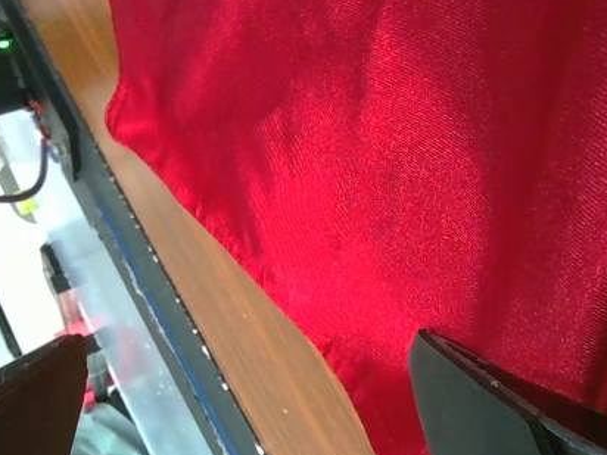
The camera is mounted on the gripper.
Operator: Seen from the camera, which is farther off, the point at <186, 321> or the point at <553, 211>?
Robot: the point at <186, 321>
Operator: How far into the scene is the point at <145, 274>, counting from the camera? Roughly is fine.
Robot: 16 inches
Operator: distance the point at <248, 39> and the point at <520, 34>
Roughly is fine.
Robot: 3 inches
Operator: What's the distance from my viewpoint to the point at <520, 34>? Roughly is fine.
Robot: 4 inches
